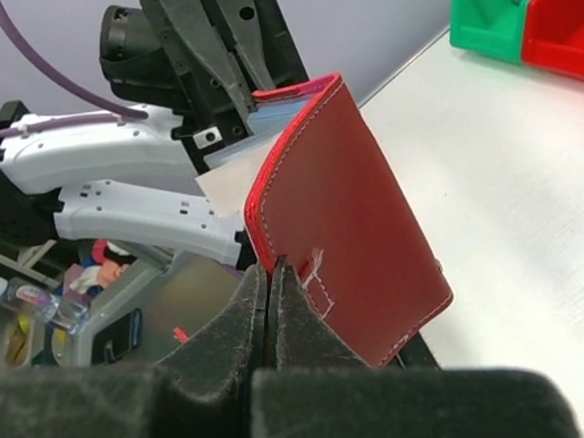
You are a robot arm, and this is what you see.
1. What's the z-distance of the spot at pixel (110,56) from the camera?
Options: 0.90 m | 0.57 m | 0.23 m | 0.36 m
0.36 m
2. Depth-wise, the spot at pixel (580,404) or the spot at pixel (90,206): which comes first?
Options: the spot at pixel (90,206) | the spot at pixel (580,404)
the spot at pixel (580,404)
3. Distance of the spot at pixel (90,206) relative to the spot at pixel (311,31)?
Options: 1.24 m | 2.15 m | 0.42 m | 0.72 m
0.42 m
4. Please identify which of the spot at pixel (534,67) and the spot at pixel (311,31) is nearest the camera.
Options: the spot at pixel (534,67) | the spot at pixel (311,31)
the spot at pixel (534,67)
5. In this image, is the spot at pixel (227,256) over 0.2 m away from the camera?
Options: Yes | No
Yes
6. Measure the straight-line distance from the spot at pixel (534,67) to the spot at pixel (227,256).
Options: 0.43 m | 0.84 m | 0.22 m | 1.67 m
0.43 m
